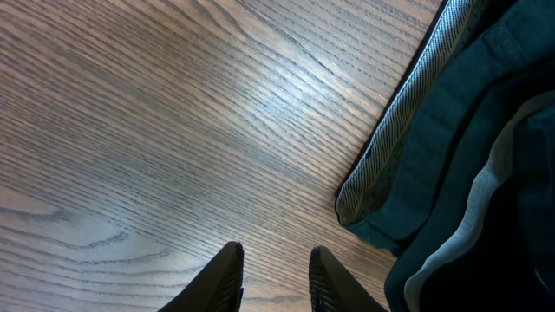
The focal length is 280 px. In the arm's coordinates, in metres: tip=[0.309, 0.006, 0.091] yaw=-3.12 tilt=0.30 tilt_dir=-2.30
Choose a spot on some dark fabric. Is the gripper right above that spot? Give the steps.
Dark fabric: at (466, 109)
Going straight down, the gripper lands at: (246, 172)
Offset right in the image ≈ 0.168 m
Offset up in the image ≈ 0.041 m
Image right, in the arm's axes = (cos(yaw), sin(yaw)) = (cos(-3.12), sin(-3.12)) = (-1.000, -0.022)
Image up, in the arm's axes = (-sin(yaw), cos(yaw)) = (0.022, -1.000)
Move = offset right × image right + offset up × image up = 0.168 × (-1.000, -0.022) + 0.041 × (0.022, -1.000) = (-0.167, -0.045) m
New position = tip + move = (0.309, 0.006) + (-0.167, -0.045) = (0.142, -0.039) m
Distance to move = √((-0.167)² + (-0.045)²) = 0.173 m
Lined up (within 0.02 m)? 0.173 ≥ 0.02, so no
